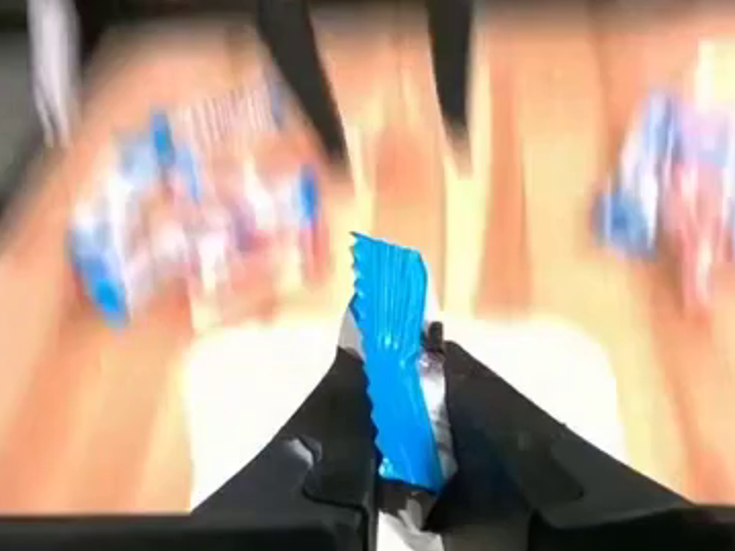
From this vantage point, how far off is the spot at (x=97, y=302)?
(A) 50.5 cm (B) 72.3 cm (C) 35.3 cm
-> (C) 35.3 cm
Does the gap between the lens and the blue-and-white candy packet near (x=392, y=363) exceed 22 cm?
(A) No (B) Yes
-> (A) No
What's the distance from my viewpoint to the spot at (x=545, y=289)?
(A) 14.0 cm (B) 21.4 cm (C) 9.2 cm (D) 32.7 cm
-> (D) 32.7 cm
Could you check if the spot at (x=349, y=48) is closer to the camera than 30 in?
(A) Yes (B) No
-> (A) Yes
